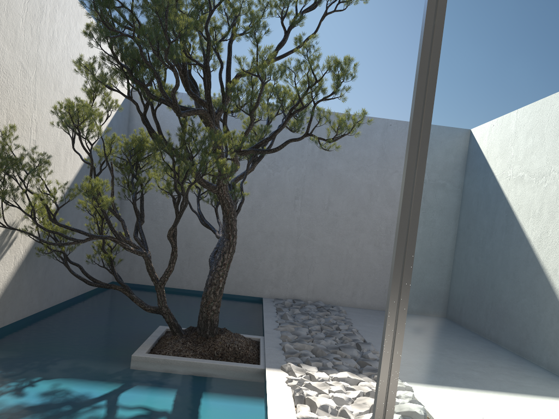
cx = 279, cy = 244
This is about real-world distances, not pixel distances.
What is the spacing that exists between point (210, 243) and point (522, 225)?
19.7 feet

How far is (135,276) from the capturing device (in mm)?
6867

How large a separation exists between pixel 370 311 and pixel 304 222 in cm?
157

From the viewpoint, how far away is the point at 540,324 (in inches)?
42.8

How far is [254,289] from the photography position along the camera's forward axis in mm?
6948

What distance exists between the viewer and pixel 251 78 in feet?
10.3

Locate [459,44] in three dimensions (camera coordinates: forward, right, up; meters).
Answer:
(1.05, 0.39, 0.43)

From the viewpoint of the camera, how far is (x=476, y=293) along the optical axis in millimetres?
1077

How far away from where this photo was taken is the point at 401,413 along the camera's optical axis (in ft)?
3.56

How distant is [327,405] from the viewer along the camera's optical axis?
290cm

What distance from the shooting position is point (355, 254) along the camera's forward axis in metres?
6.98

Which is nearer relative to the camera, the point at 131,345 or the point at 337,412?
the point at 337,412

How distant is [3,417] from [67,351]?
120cm

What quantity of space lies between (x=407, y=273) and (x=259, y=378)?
8.74 ft

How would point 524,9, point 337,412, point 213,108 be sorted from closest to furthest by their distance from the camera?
point 524,9, point 337,412, point 213,108

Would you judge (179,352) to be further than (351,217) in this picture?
No

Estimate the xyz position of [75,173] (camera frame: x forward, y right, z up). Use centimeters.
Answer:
(505, -214, 74)

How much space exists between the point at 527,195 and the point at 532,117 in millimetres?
170

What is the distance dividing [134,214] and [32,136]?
2.82 metres

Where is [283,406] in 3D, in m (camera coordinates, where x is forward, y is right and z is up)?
(2.91, 0.02, -0.98)

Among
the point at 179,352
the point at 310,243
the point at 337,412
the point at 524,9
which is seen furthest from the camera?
the point at 310,243

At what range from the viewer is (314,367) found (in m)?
3.67
